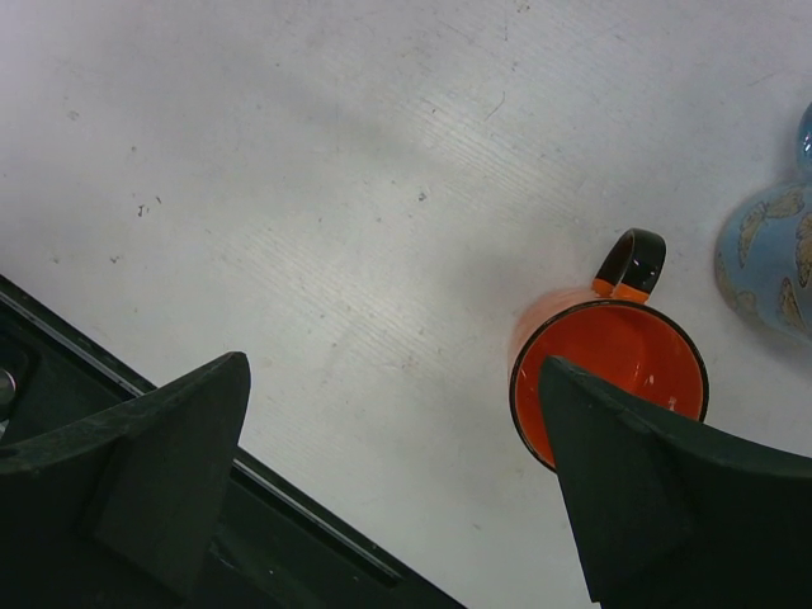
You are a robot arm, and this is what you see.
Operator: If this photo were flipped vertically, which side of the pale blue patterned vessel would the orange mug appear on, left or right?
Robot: left
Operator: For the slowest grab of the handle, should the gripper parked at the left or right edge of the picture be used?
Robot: left
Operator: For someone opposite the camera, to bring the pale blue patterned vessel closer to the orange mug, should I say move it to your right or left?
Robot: right
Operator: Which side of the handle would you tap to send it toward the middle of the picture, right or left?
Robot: right
